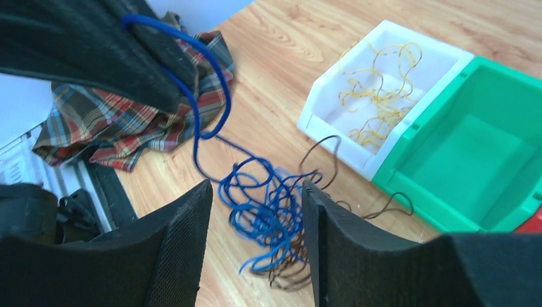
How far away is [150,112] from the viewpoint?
1.332 ft

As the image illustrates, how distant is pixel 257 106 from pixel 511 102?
0.321 metres

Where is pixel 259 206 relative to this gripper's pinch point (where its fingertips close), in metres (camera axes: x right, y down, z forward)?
(-0.005, 0.050, 0.204)

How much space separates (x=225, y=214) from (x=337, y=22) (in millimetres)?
393

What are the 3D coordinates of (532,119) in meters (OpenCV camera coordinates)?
(0.293, -0.036, 0.302)

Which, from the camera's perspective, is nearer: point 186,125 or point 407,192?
point 407,192

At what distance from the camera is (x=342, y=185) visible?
351 mm

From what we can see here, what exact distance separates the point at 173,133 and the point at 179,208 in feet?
1.166

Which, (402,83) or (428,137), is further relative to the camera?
(402,83)

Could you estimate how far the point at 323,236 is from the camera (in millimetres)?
96

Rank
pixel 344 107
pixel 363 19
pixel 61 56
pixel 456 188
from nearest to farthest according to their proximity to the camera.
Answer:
1. pixel 61 56
2. pixel 456 188
3. pixel 344 107
4. pixel 363 19

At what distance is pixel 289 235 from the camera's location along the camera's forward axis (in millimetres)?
329

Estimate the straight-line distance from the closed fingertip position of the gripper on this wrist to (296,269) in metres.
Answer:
0.204

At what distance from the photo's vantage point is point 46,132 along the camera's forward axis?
0.437 m

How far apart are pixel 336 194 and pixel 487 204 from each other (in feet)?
0.538

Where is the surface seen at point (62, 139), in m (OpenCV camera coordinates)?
(-0.331, -0.021, 0.437)

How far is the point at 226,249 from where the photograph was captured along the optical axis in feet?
1.118

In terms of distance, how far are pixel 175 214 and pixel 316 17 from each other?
521 mm

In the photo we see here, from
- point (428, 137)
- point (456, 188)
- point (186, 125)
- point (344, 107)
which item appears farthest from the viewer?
point (186, 125)

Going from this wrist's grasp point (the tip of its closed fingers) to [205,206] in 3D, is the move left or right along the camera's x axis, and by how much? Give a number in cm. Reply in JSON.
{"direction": "left", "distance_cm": 2.5}

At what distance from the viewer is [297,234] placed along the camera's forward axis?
1.081 feet

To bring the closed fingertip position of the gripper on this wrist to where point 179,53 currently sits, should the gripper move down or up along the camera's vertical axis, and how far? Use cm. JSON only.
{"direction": "up", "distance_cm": 5.1}

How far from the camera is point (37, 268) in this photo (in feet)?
0.135

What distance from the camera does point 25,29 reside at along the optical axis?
7.7 centimetres

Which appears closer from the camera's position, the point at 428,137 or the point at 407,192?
the point at 407,192

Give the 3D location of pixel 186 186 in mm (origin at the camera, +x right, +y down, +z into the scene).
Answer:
(-118, 50, 396)

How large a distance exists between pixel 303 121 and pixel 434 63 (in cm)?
17.9
